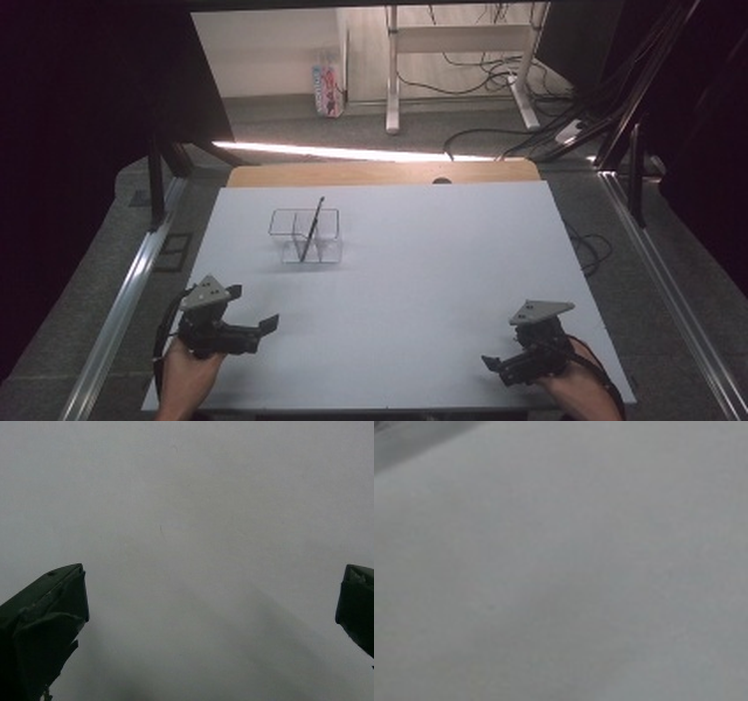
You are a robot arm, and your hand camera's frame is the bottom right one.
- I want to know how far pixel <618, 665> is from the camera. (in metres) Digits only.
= 0.203
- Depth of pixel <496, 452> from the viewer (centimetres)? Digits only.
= 25.2
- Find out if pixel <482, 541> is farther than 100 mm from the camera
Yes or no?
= yes
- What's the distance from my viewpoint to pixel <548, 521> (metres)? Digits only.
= 0.234
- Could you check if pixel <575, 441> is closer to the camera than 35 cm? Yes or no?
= yes
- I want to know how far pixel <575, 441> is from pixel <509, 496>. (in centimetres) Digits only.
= 4.9
